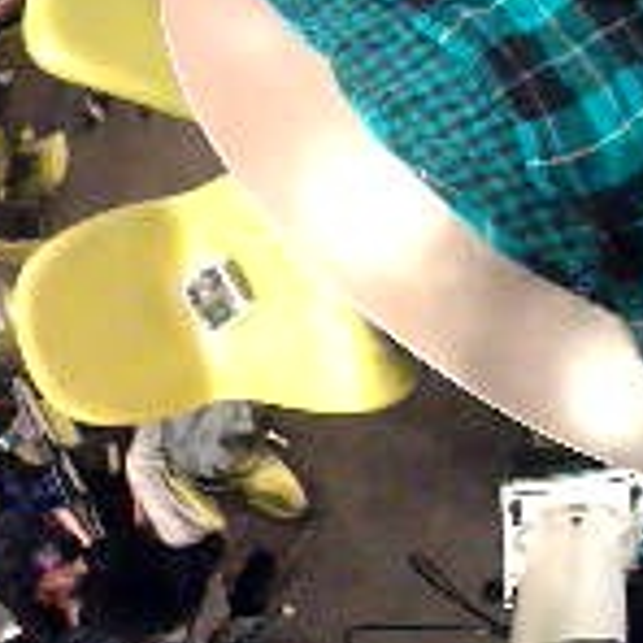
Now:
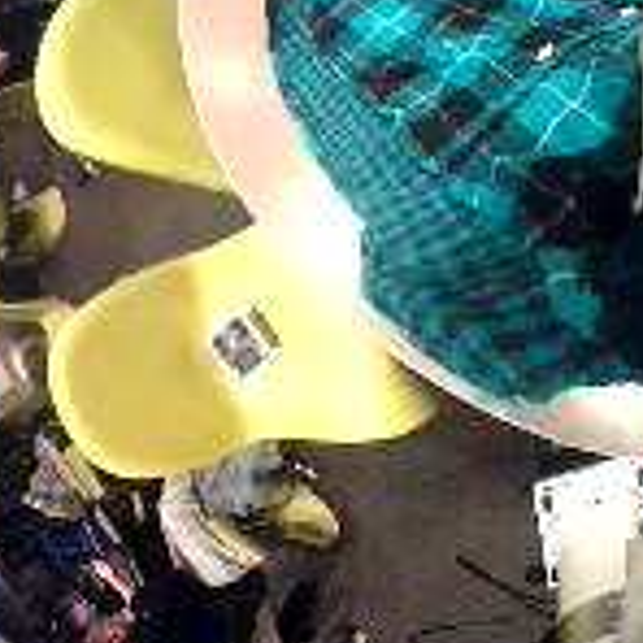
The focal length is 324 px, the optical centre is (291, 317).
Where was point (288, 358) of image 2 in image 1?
[262, 314]
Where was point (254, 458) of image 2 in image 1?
[225, 420]
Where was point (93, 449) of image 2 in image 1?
[51, 387]
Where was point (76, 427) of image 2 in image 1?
[36, 364]
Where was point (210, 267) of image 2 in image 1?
[189, 210]
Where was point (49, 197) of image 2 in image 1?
[54, 141]
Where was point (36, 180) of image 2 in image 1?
[44, 123]
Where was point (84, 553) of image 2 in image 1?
[49, 499]
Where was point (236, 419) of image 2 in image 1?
[203, 372]
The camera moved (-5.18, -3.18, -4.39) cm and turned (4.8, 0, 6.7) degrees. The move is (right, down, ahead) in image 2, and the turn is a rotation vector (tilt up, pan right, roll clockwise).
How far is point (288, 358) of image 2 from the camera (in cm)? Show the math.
Match in image 1: (262, 314)
Lens distortion: small
Corrected for the turn = (262, 314) rotated by (-4.8, 0, -6.7) degrees = (263, 345)
Shift in x = 263 - 288 = -25 px
Pixels from centre = 263 - 291 = -28 px
Depth = (focal length * move right - pixels from centre * move ahead) / shift = (324 * (-5.18) - (-28) * (-4.39)) / (-25) = (-1678.32 - 122.92) / (-25) = -1801.24 / (-25) = 72.0 cm
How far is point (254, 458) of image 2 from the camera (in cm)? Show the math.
Match in image 1: (225, 420)
Lens distortion: too large to triangulate
Depth: about 114.7 cm
